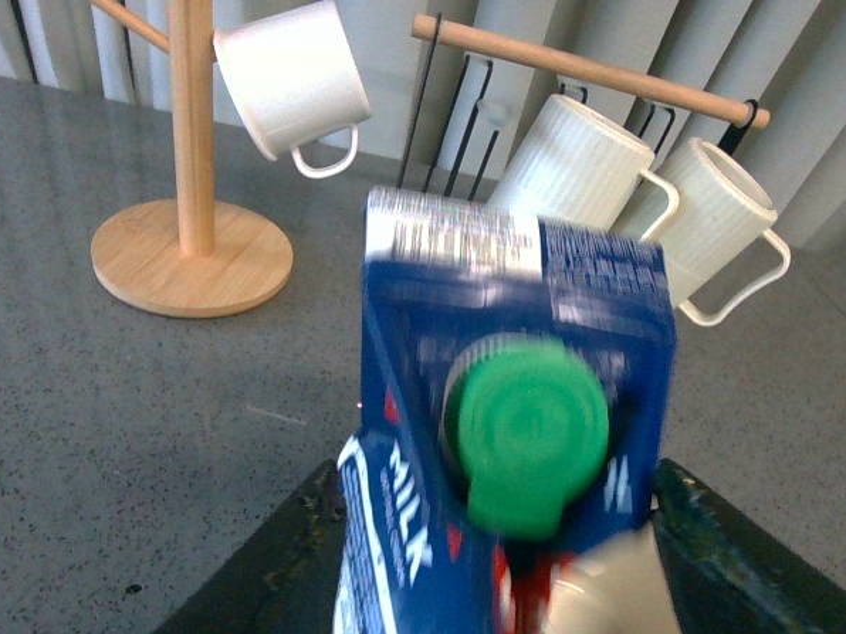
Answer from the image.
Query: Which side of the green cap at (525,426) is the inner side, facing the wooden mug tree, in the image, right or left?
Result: left
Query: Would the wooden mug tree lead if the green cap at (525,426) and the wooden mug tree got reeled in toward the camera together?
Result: no
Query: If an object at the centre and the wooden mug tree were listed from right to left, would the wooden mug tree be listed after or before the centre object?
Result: after
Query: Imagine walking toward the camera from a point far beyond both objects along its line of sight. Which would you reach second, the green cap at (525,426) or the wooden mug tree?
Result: the green cap
